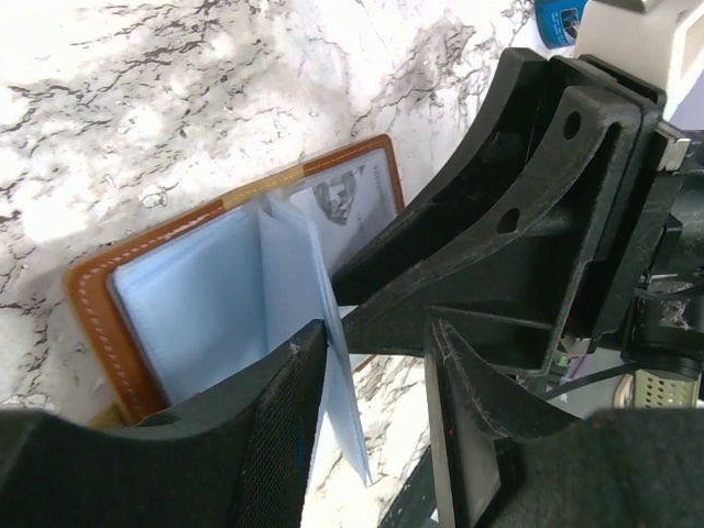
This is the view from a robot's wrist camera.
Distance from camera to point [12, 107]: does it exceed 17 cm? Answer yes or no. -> No
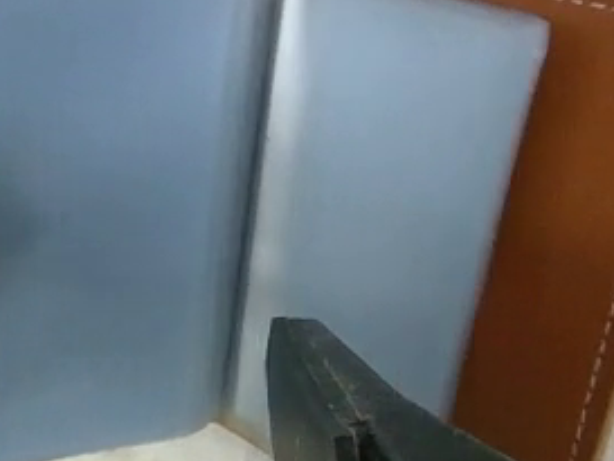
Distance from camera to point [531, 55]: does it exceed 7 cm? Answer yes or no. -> Yes
